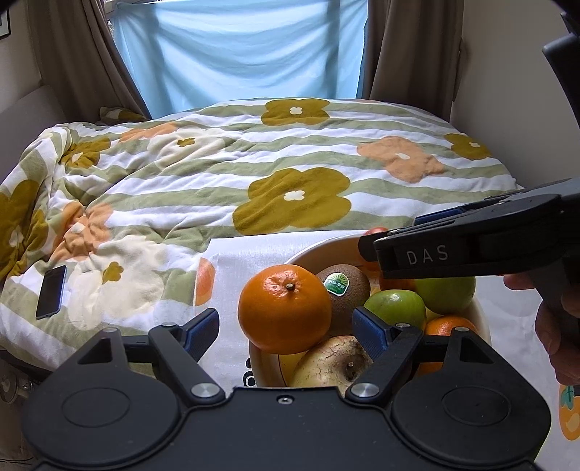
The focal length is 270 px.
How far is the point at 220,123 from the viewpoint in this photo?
905 millimetres

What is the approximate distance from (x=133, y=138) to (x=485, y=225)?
102.6 cm

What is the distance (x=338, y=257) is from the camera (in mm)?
236

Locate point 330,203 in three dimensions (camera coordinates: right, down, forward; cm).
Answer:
(9.8, -10.4, 58.1)

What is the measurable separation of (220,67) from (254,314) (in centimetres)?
138.9

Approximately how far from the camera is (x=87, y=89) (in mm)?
938

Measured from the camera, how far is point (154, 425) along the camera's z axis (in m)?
0.04

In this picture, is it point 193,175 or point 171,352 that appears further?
point 193,175

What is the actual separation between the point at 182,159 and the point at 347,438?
85.0cm

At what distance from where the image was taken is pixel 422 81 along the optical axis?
108.5 cm

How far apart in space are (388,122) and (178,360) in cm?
106.4

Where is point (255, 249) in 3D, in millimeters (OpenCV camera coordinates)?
(-32, -2, 284)

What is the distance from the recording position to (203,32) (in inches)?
37.35

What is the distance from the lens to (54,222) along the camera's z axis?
52.0 cm

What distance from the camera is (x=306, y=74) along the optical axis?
3.919 ft

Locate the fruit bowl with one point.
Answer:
(308, 250)

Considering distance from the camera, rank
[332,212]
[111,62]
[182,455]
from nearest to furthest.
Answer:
[182,455]
[332,212]
[111,62]

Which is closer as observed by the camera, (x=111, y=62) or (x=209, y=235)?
(x=209, y=235)
